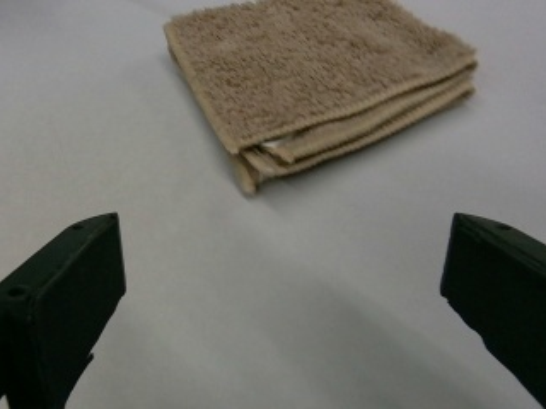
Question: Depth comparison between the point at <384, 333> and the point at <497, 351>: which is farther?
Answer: point at <384, 333>

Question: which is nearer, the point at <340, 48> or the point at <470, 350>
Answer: point at <470, 350>

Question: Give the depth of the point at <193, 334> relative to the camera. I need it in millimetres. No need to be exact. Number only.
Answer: 135

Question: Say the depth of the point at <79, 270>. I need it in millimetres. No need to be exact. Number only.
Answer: 72

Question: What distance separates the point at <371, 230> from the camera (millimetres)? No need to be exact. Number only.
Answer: 156

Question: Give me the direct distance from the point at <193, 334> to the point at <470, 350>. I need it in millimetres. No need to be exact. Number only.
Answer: 96

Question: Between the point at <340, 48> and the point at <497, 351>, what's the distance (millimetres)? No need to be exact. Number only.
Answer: 163

